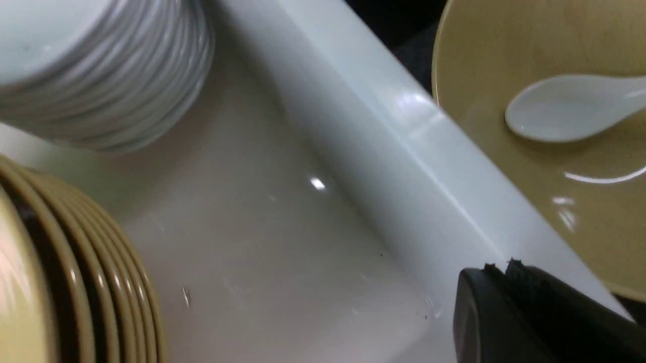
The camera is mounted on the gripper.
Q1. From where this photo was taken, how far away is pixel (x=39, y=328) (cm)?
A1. 14 centimetres.

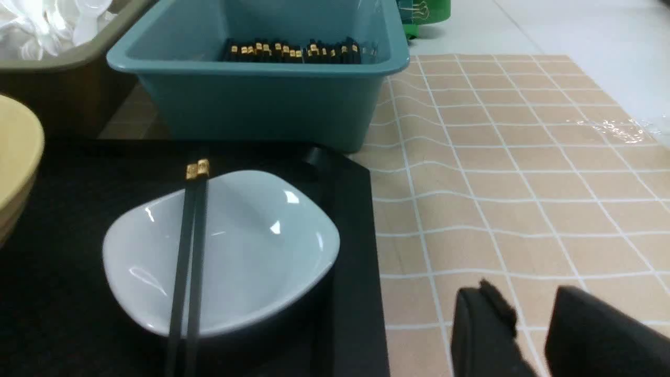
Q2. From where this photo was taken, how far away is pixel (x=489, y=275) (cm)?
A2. 31 centimetres.

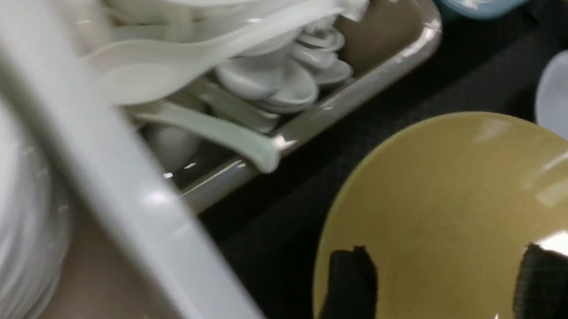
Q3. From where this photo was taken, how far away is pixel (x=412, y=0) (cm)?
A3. 31 centimetres.

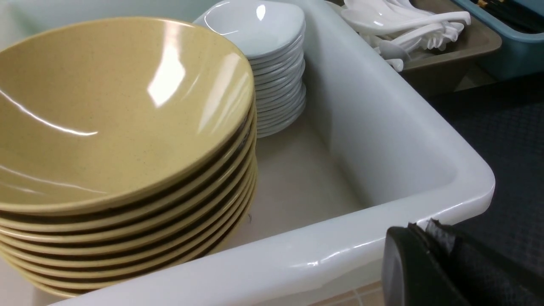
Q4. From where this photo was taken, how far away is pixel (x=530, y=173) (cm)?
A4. 44 centimetres.

